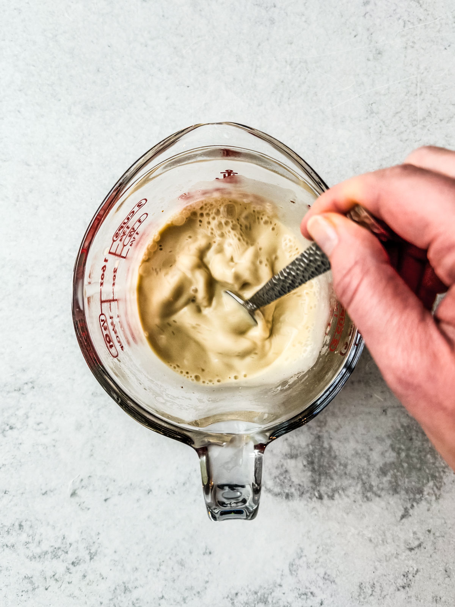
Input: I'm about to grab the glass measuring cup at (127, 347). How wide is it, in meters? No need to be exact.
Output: 0.12 m
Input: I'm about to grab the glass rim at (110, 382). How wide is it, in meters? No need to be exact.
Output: 0.13 m
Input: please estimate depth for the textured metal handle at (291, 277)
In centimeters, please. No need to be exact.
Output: 25 cm
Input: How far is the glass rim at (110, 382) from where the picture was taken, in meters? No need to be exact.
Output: 0.29 m
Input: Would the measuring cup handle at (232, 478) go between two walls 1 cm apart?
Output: No
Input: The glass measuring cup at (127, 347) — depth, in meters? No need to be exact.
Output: 0.30 m
